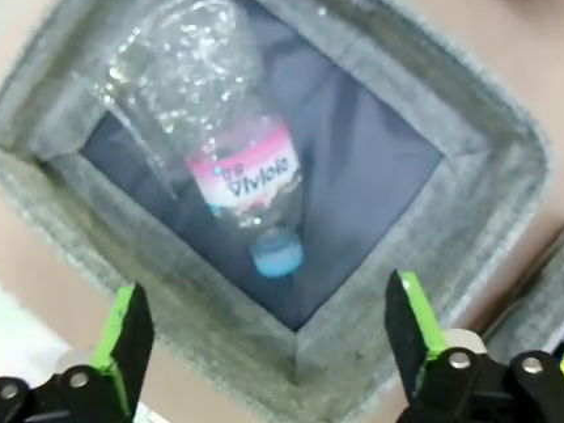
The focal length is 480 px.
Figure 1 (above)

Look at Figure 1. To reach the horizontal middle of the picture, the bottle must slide right.
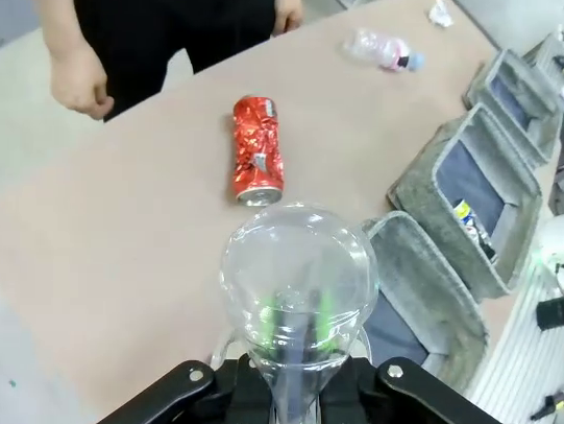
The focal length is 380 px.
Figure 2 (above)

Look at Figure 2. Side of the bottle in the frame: right.
